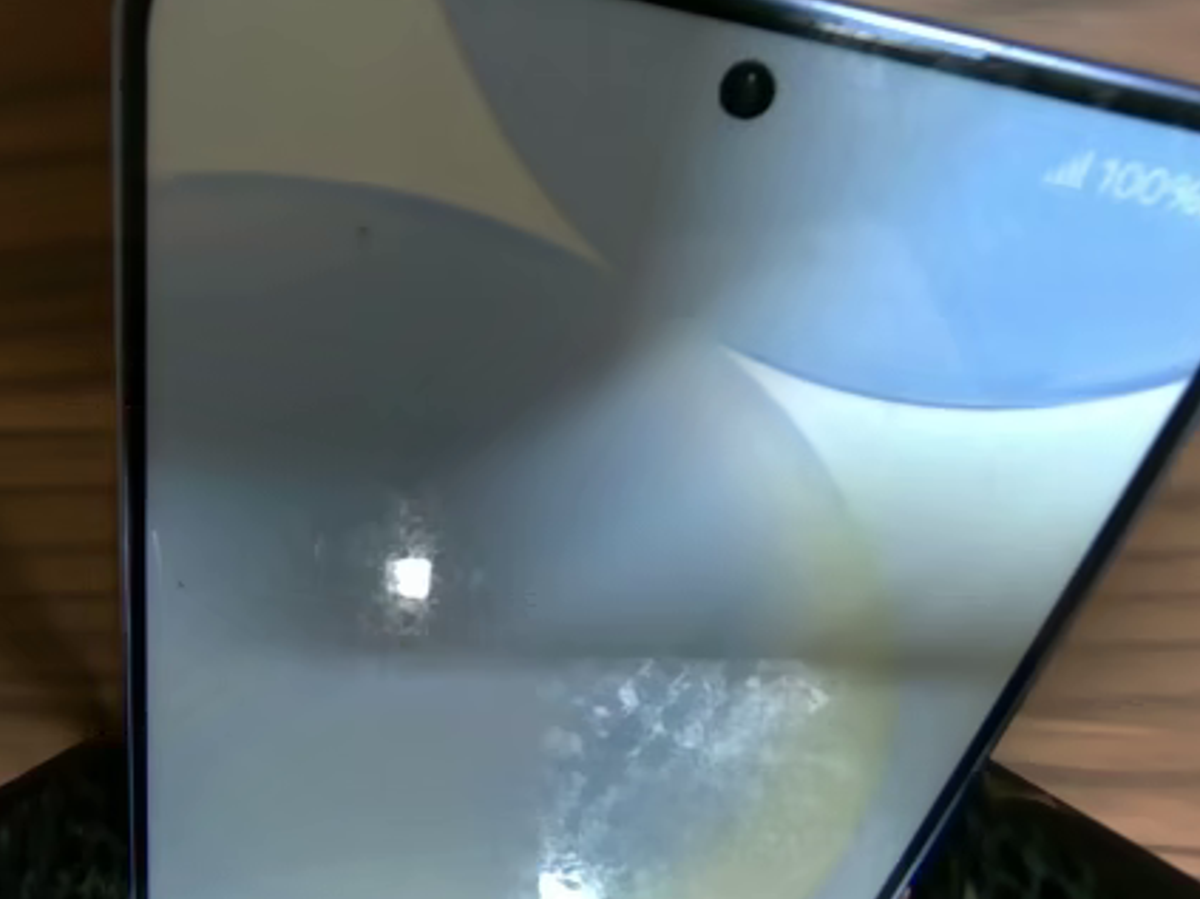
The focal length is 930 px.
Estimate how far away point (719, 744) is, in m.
0.084
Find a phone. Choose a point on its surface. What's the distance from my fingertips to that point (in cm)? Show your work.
Where the fingertips would meet: pixel (529, 793), depth ≈ 9.5 cm
Phone: pixel (696, 296), depth ≈ 6.5 cm
Forward = object depth − fingertip depth = 6.5 − 9.5 = -3.0 cm
Right of the fingertips ≈ 1.2 cm
Down from the fingertips ≈ -4.6 cm
Total distance = √(forward² + right² + down²) = √((-3.0)² + 1.2² + (-4.6)²) = 5.6 cm
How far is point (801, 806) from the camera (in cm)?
8.7
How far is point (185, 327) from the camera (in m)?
0.068
